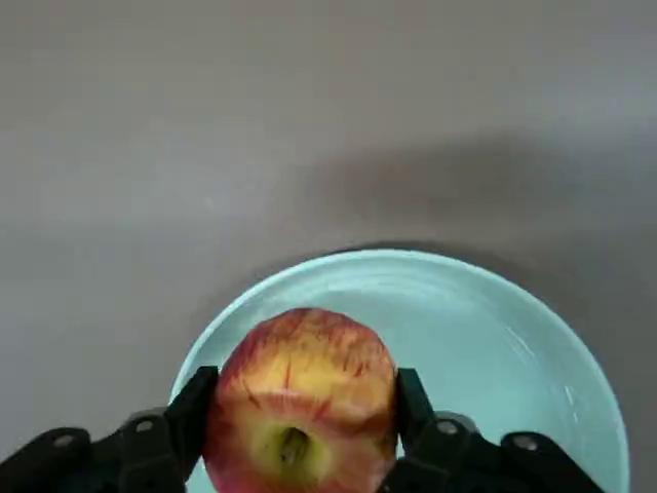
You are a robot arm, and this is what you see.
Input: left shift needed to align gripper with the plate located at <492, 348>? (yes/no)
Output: no
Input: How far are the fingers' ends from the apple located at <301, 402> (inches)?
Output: 1.7
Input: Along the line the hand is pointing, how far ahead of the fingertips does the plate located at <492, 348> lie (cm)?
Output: 2.1
